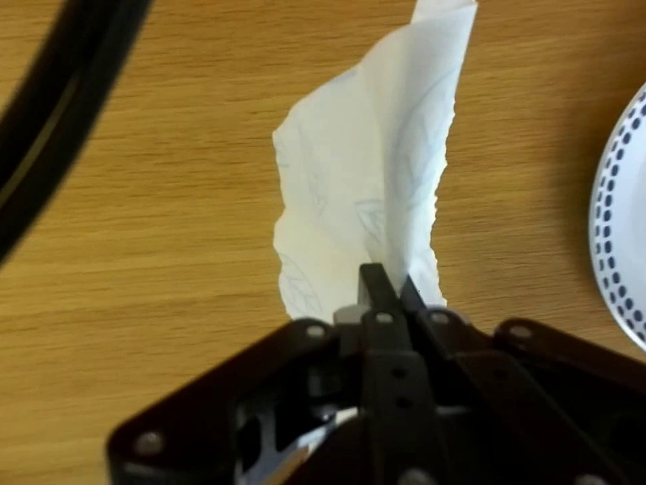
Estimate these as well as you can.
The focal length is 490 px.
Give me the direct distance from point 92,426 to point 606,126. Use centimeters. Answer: 42.8cm
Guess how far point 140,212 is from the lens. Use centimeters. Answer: 33.0cm
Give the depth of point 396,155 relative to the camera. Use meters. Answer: 0.151m
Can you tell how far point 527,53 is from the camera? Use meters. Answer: 0.349m
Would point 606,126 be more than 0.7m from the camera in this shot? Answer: nope
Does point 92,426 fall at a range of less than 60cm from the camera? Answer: yep
